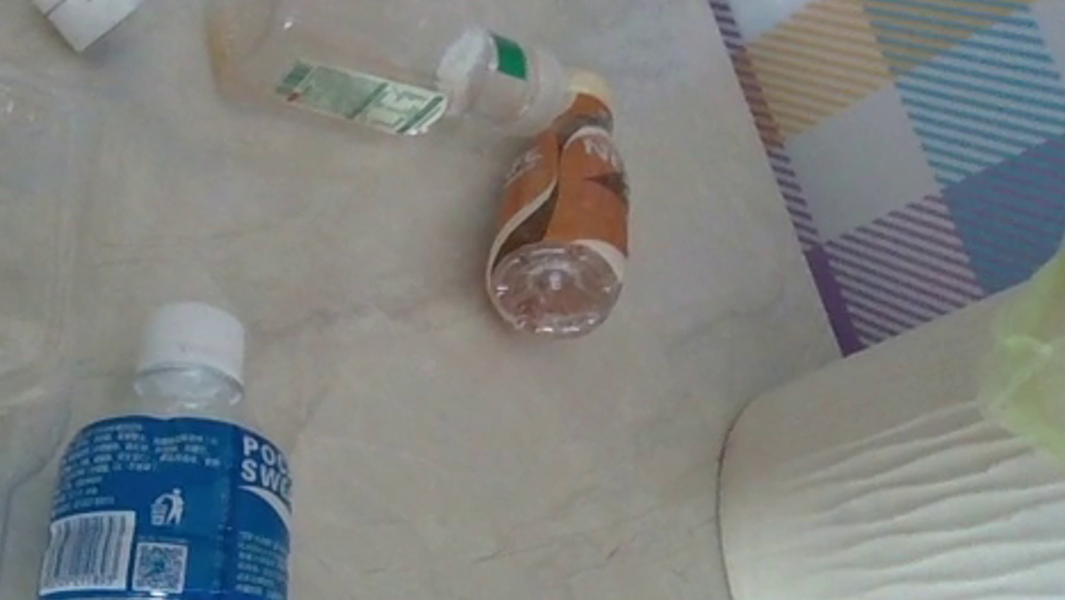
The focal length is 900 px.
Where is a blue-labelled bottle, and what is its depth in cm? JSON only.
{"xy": [169, 525], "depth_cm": 22.0}
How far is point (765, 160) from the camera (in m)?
0.64
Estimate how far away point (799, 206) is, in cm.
70.3
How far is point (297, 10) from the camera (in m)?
0.33
